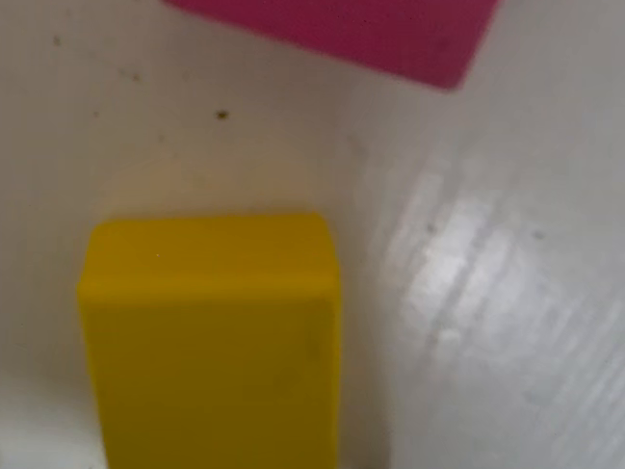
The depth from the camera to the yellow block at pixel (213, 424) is 0.077 m.
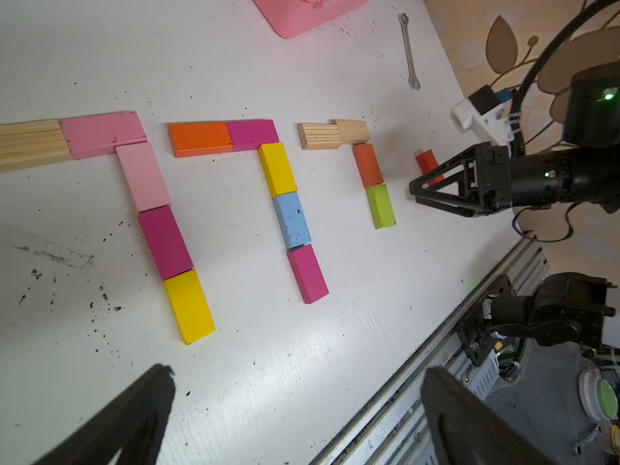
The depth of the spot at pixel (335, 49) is 0.427 m.
